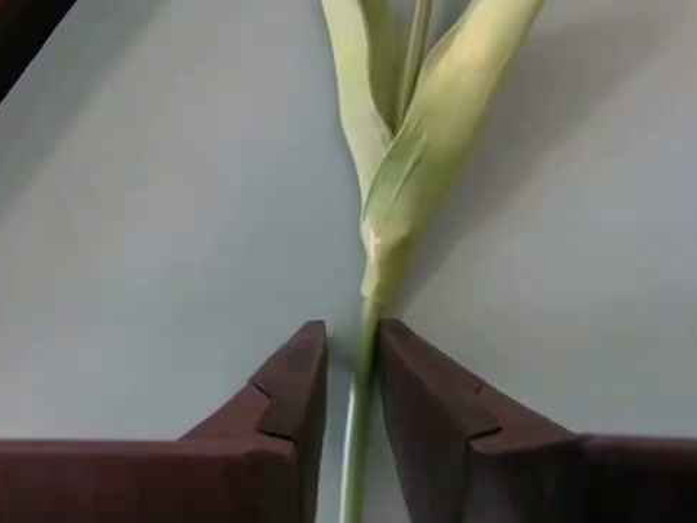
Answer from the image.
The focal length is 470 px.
1. closer to camera: the surface at (455, 453) or the surface at (286, 234)?
The surface at (455, 453).
2. Give me the range from the camera to the surface at (639, 468). Measure in metres.
Around 0.037 metres.
3. Under 0.046 metres from the camera, the surface at (347, 256)? True or false?
False.
4. How far off is the surface at (124, 196) from whoever took this picture in metres?
Around 0.091 metres.
